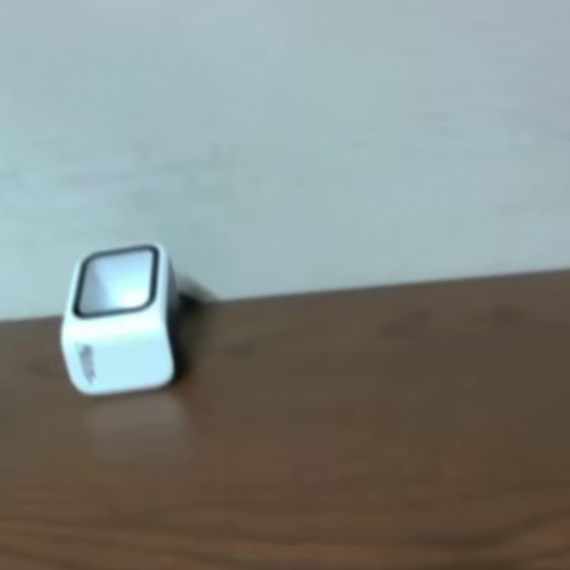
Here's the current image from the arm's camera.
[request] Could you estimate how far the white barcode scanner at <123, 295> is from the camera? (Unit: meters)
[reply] Approx. 0.543 m
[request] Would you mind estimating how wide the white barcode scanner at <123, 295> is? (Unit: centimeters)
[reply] Approx. 9.1 cm
